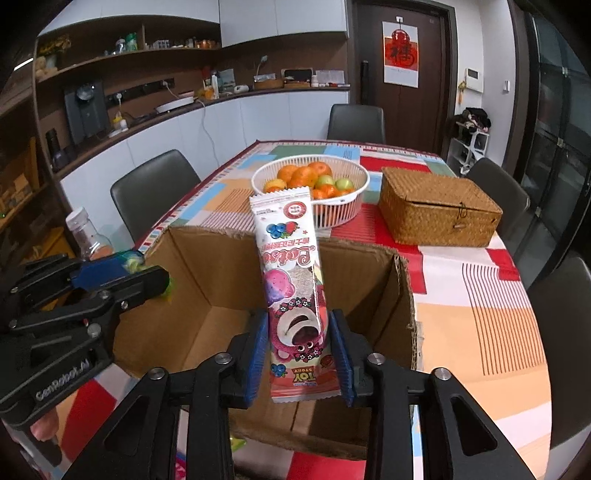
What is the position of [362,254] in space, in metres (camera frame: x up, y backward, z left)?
(0.000, -0.176, -0.050)

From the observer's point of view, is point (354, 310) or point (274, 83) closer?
point (354, 310)

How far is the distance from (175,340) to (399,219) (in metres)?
0.394

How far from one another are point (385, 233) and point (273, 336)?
37.3cm

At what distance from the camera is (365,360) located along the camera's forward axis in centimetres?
7.4

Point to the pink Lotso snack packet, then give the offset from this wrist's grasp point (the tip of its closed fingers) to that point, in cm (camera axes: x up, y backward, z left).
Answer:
(291, 280), offset (2.3, 1.3, 0.5)

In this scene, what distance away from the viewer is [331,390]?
101 millimetres

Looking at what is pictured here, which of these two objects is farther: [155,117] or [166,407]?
[155,117]

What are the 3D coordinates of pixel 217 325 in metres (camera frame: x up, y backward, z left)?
(-0.096, -0.284, 0.111)

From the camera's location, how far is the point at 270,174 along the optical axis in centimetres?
53.4

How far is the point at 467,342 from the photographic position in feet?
0.788

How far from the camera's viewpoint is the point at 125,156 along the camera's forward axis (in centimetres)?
74.3

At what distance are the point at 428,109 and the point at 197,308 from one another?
7.838 ft

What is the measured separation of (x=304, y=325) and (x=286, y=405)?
6.63 inches

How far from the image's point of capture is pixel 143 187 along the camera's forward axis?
66.2cm

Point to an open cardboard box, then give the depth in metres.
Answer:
[192, 266], 0.247 metres

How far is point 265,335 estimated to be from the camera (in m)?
0.100

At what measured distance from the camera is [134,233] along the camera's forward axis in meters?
0.637

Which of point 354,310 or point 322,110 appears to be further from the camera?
point 322,110
